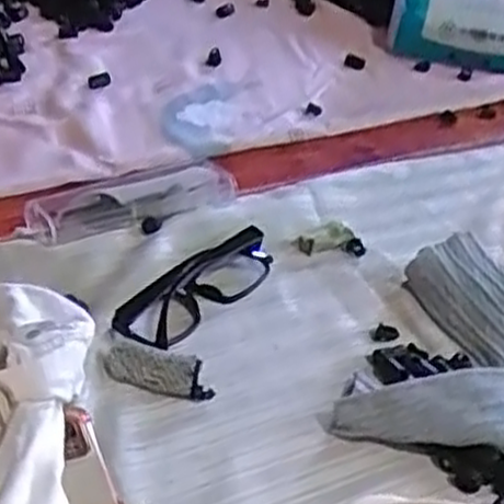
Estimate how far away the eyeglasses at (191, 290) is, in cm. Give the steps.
Endpoints: (118, 334), (263, 232)
True size ~ 11.6 cm
Size in pixels = sqrt((263 - 118)**2 + (334 - 232)**2) = 177 px
Focal length ~ 830 px
Distance = focal length * true size / size in pixels = 830 * 11.6 / 177 = 54.4 cm
